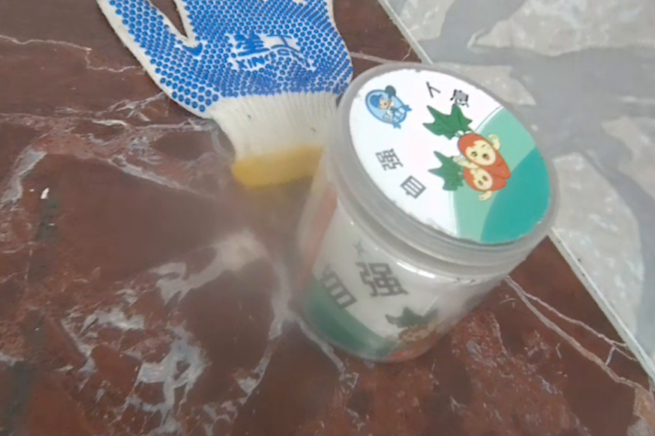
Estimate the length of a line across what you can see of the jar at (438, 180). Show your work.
True span ≈ 11.2 cm
Edge pixels: (377, 360), (472, 83)
Span in the image = √((472 − 377)² + (360 − 83)²) = 293 px
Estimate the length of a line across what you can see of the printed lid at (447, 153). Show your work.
True span ≈ 7.8 cm
Edge pixels: (355, 89), (544, 221)
Span in the image = √((544 − 355)² + (221 − 89)²) = 231 px
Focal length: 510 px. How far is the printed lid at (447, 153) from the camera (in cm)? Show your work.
Depth = focal length × true span ÷ span in the image = 510 × 7.8 ÷ 231 = 17.2 cm
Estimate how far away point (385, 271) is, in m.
0.175
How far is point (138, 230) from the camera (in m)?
0.225
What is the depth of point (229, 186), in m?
0.251
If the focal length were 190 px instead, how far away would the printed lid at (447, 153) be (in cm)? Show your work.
Depth = focal length × true span ÷ span in the image = 190 × 7.8 ÷ 231 = 6.4 cm
